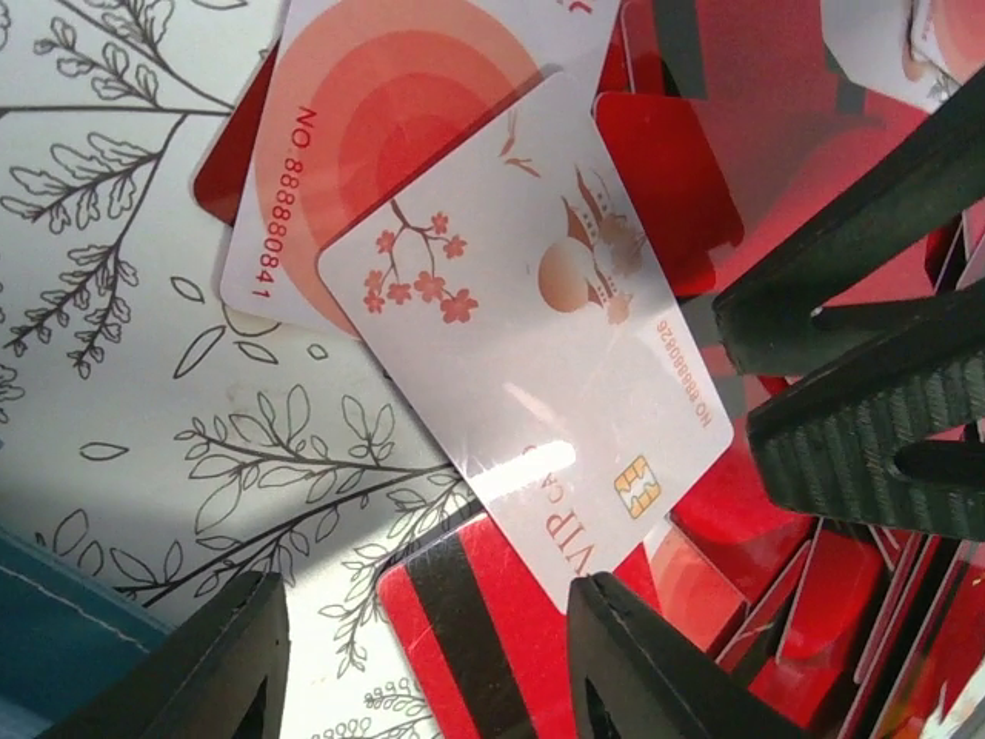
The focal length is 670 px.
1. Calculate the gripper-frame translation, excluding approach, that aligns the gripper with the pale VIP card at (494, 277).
In the plane normal to the approach direction, the tool must move to align with the pale VIP card at (494, 277) by 0.010 m right and 0.039 m up.
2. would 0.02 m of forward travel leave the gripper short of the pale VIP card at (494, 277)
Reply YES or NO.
YES
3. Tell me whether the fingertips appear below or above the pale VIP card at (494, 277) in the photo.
In the photo, the fingertips are below the pale VIP card at (494, 277).
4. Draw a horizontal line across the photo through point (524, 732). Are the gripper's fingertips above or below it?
In the photo, the gripper's fingertips are above point (524, 732).
